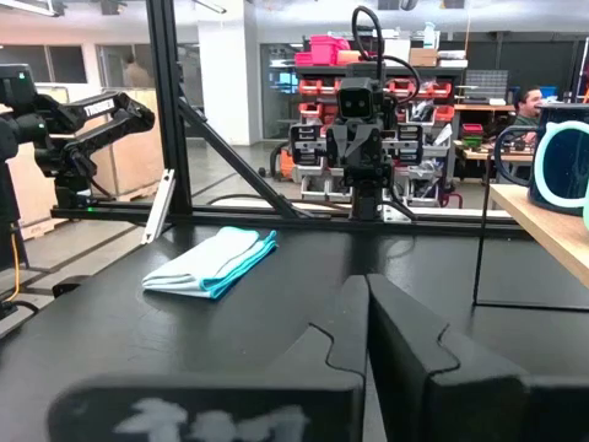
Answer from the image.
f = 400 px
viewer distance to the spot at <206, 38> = 4688 millimeters
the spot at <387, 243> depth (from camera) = 667 millimeters
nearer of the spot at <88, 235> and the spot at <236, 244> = The spot at <236, 244>
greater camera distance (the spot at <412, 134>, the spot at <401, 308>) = The spot at <412, 134>
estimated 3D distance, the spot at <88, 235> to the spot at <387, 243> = 3116 millimeters
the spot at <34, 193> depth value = 2858 millimeters
